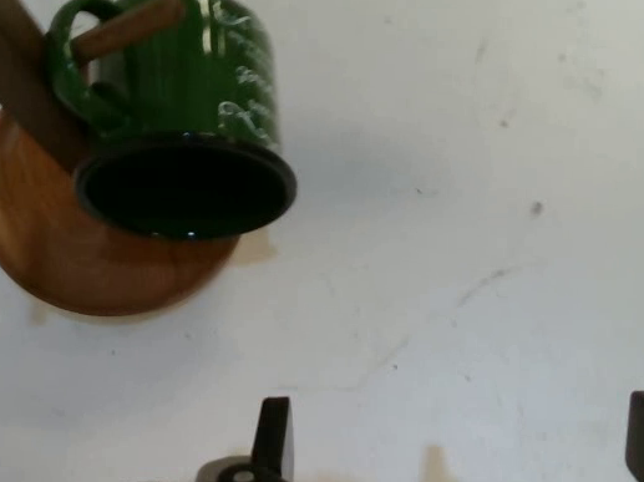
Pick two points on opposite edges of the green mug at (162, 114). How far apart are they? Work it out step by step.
Real span ≈ 8.0 cm
Edges: (89, 128), (275, 93)
Span in the image = √((275 - 89)² + (128 - 93)²) = 189 px
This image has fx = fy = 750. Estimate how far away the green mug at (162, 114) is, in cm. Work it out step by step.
Depth = focal length × real span / span in the image = 750 × 8.0 / 189 = 31.7 cm
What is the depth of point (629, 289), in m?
0.397
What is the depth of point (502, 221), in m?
0.410
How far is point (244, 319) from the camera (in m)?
0.402
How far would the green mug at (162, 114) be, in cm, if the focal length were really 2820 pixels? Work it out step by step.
Depth = focal length × real span / span in the image = 2820 × 8.0 / 189 = 119.4 cm
